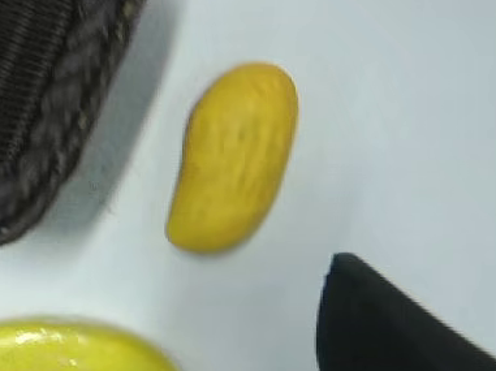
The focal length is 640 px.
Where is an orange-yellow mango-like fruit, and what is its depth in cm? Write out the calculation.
Location: (233, 156)
Opposite edges: (205, 254), (261, 63)
Size in pixels = √((261 − 205)² + (254 − 63)²) = 199 px
Actual size ≈ 10.6 cm
Distance = focal length × actual size / size in pixels = 640 × 10.6 / 199 = 34.1 cm
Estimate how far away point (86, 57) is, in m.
0.276
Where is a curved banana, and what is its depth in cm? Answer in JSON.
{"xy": [110, 370], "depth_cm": 34.0}
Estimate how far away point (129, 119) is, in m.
0.374
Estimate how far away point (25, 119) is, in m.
0.363
